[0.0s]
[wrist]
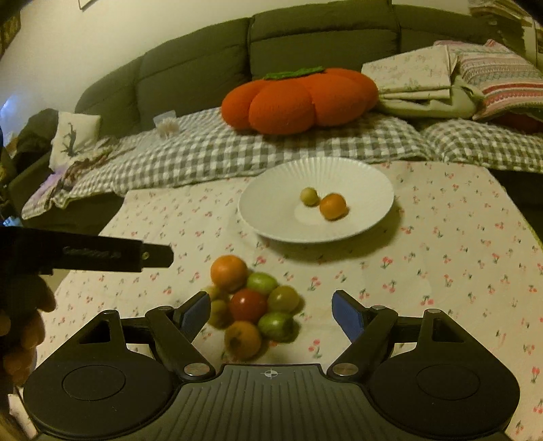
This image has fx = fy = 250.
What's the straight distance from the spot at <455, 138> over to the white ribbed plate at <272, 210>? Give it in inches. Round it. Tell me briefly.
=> Estimated: 16 inches.
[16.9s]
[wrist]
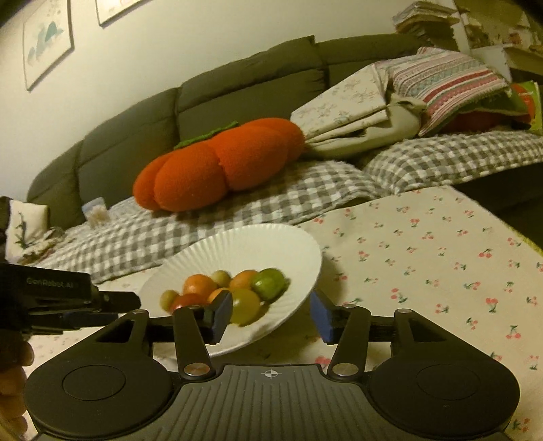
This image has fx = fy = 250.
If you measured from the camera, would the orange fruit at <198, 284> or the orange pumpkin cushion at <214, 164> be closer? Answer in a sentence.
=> The closer one is the orange fruit.
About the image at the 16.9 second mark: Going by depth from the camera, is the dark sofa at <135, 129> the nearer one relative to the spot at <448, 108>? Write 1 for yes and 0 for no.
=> 0
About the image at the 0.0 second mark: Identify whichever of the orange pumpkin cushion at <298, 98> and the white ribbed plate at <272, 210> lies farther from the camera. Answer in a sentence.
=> My answer is the orange pumpkin cushion.
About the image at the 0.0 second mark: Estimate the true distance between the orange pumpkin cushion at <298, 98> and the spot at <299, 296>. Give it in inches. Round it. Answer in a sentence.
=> I'd say 14 inches.
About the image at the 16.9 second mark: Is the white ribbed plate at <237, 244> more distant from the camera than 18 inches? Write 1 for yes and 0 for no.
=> 0
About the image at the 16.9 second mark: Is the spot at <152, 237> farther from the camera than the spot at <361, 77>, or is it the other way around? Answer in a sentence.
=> The farther one is the spot at <361, 77>.
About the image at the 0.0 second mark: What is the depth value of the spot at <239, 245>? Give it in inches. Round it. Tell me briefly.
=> Looks like 13 inches.
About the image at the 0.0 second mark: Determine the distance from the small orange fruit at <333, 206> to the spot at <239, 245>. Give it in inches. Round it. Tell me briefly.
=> Around 5 inches.
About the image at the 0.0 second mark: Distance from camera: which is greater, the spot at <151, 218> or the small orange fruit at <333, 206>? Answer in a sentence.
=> It would be the spot at <151, 218>.
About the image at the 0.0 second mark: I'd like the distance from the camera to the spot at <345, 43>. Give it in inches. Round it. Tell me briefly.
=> 27 inches or so.
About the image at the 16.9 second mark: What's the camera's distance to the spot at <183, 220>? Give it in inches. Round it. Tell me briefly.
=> Looks like 16 inches.
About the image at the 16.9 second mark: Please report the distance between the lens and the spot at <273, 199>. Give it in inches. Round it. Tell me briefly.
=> Depth: 16 inches.
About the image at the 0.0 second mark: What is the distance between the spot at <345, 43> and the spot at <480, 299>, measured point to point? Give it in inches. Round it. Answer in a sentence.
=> I'd say 35 inches.
